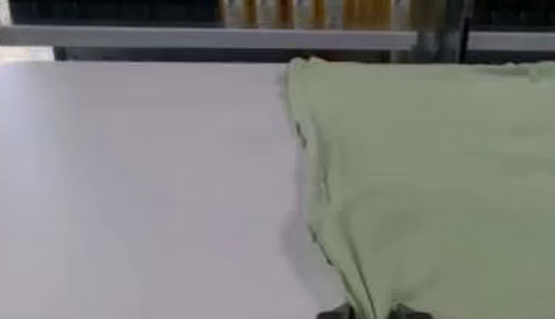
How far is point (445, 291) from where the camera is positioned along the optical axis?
0.245 meters

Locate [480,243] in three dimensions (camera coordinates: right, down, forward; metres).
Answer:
(0.115, 0.047, 0.266)

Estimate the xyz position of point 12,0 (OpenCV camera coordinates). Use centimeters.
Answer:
(-45.9, -27.5, 96.5)

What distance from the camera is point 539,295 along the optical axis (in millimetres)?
239

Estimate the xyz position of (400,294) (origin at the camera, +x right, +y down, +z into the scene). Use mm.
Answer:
(64, 70, 246)

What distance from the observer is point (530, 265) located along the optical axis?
9.94 inches

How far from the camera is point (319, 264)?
26.8 cm

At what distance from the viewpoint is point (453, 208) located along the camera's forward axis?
0.286 m

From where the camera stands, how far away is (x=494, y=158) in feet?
1.111

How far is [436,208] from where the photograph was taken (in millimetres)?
287

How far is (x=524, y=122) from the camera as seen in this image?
1.281ft

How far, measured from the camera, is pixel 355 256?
26.8cm
